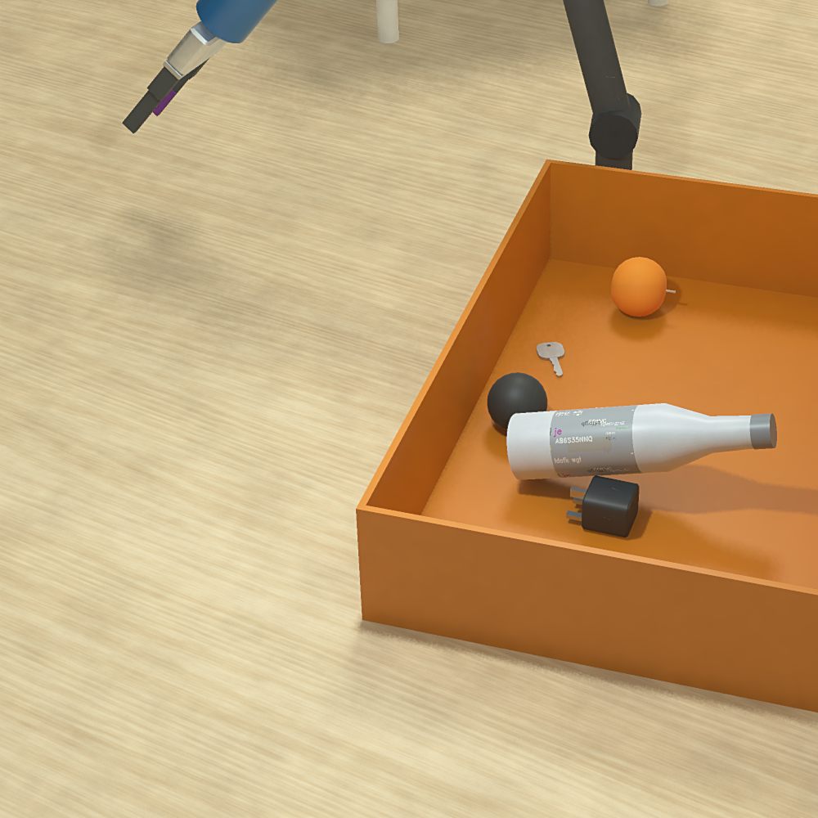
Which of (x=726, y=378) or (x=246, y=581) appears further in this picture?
(x=726, y=378)

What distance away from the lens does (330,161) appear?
7.226 ft

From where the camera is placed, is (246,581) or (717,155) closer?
(246,581)

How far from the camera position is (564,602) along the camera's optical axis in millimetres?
1474

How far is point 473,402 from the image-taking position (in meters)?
1.78

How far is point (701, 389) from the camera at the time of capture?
1804 millimetres

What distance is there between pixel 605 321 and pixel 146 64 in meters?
0.84

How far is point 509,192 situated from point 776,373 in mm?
448

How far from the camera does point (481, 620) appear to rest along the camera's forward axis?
1514mm

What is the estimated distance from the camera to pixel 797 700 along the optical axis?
145.6 cm

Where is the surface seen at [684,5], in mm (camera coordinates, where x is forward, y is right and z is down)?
(2531, 374, -549)

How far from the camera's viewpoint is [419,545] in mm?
1488

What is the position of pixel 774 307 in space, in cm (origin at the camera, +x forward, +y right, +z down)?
(191.8, 37.6, -10.5)

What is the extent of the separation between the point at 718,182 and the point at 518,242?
0.22 m

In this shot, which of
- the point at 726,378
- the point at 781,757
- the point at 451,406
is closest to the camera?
the point at 781,757

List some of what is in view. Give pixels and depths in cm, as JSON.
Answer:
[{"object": "bottle", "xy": [626, 439], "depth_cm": 160.9}, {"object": "key", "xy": [551, 355], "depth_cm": 185.3}]

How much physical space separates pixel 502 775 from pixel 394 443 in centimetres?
29.8

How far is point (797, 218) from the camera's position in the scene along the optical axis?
1.89 meters
